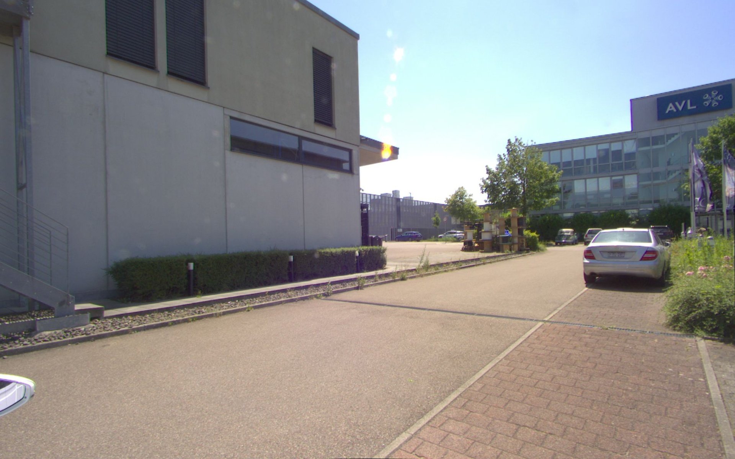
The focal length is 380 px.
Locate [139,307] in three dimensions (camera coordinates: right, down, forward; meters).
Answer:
(-4.32, 1.29, 7.09)

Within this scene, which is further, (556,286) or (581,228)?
(581,228)

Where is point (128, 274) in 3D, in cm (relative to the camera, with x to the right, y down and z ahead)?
(-490, 75, 770)

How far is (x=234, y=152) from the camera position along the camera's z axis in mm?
10768

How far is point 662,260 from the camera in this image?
900cm

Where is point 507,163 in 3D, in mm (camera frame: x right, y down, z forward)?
(14202, -7207, 38278)

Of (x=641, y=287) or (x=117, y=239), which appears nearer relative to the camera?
(x=117, y=239)

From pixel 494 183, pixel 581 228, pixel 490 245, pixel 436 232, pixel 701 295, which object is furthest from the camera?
pixel 436 232

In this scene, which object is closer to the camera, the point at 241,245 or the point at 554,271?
the point at 241,245

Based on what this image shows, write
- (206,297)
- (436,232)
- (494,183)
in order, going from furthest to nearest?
(436,232) → (494,183) → (206,297)

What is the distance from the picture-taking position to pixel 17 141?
23.5 ft

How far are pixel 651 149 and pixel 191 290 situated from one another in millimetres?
46484

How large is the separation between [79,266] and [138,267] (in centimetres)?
139

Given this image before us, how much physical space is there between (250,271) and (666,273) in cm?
1039

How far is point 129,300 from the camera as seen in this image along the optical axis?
7868 millimetres

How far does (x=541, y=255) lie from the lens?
946 inches

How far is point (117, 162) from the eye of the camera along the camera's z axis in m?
8.48

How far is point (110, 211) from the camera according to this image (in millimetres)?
8358

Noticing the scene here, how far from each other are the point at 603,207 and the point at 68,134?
46.6m

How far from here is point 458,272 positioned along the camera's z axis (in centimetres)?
1497

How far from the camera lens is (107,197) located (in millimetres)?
8303

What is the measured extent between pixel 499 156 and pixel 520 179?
4310mm

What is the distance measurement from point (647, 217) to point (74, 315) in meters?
43.5
